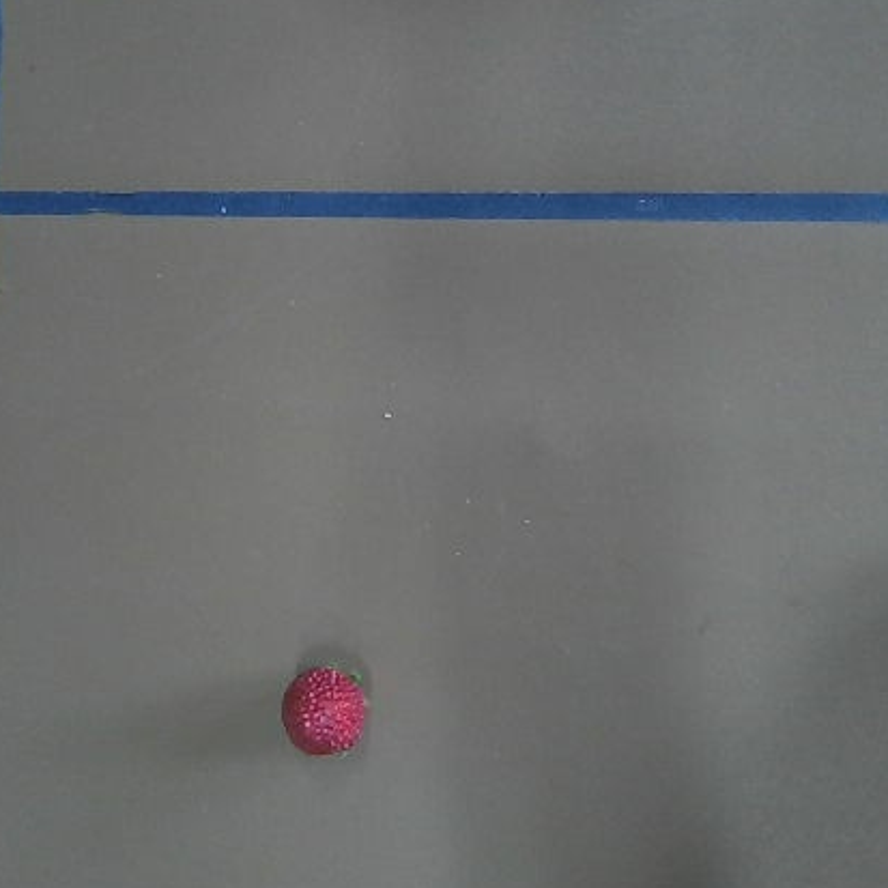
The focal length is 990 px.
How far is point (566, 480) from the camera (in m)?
0.37
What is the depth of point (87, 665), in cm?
41.3
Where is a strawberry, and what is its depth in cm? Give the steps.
Pixel: (325, 702)
Edges: (324, 667), (324, 753)
Apparent size = 753 − 667 = 86 px
Actual size ≈ 3.1 cm
Depth = focal length × actual size / apparent size = 990 × 3.1 / 86 = 35.7 cm
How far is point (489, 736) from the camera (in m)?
0.37
